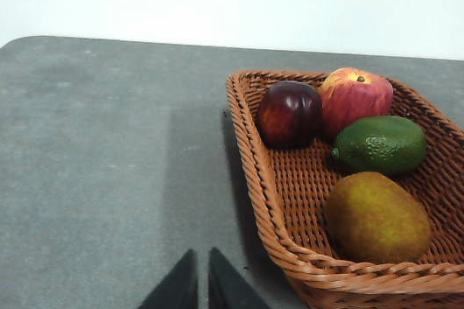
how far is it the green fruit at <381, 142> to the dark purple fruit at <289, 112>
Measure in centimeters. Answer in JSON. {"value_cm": 8}
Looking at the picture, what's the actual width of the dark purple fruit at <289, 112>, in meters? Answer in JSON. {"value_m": 0.06}
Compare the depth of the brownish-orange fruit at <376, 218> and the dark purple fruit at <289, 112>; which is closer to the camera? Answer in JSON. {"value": "brownish-orange fruit"}
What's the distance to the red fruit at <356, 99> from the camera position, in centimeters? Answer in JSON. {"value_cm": 37}
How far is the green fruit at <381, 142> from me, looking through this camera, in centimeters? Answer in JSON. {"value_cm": 33}
